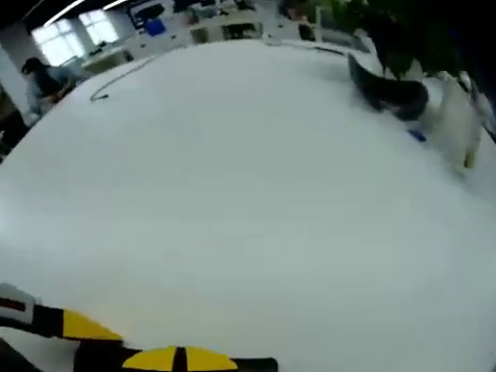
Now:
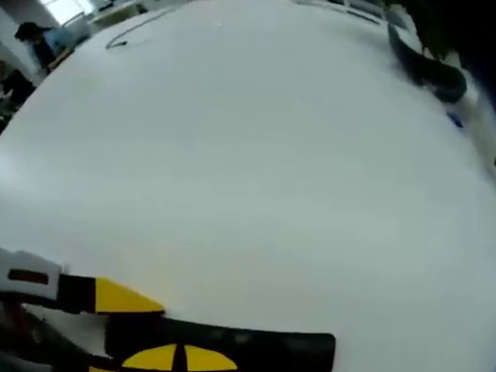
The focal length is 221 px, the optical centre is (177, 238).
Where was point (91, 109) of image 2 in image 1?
[71, 160]
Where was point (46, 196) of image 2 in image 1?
[28, 238]
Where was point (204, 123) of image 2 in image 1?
[165, 173]
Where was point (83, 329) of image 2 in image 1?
[54, 356]
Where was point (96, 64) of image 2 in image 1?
[80, 114]
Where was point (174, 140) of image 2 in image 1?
[138, 189]
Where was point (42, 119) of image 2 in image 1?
[29, 165]
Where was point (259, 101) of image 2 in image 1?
[215, 149]
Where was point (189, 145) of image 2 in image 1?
[150, 194]
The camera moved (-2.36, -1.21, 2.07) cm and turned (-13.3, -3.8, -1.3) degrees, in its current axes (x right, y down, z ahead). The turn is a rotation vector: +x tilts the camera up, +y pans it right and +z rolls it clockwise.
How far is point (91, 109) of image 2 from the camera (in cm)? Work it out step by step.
Match in image 1: (71, 160)
Lens distortion: too large to triangulate
Depth by eye ~ 29.5 cm
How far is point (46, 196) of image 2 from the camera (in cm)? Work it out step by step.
Match in image 1: (28, 238)
Lens distortion: too large to triangulate
Depth by eye ~ 25.2 cm
